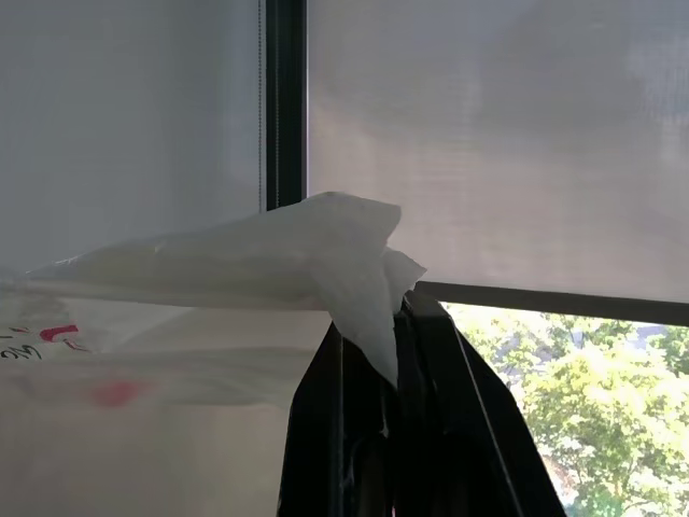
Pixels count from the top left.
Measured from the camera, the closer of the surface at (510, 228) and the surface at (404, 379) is the surface at (404, 379).
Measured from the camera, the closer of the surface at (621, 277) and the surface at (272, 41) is the surface at (621, 277).
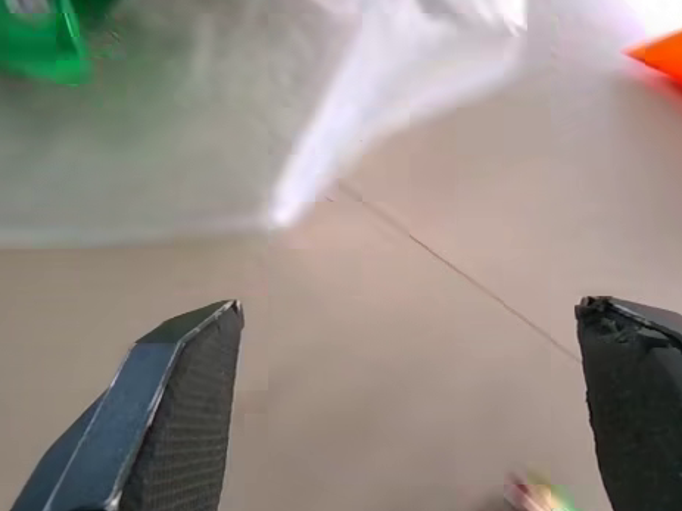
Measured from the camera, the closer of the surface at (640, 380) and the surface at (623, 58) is the surface at (640, 380).
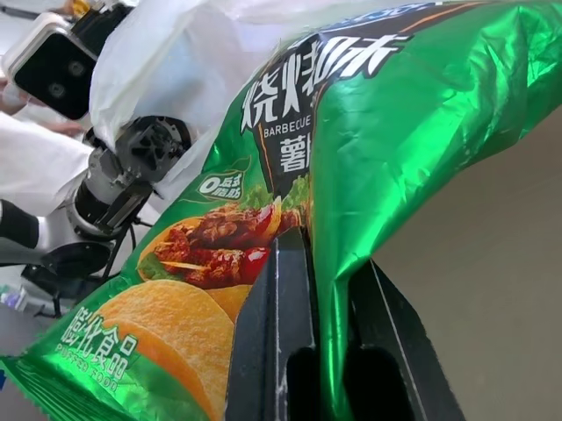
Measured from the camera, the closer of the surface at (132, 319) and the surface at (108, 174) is the surface at (132, 319).
